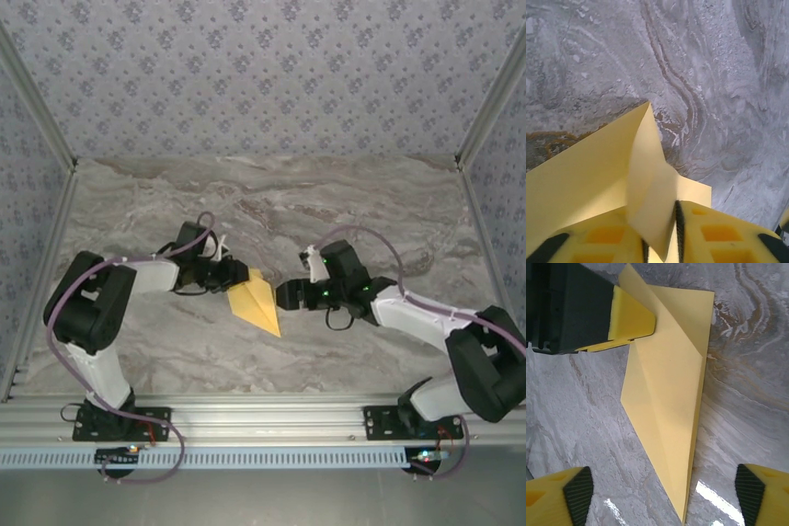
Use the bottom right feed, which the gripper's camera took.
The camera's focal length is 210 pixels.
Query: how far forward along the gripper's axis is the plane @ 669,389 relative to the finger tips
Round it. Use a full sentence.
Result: For the fingertips to be even with the plane @ 669,389, the arm must advance 10 cm.
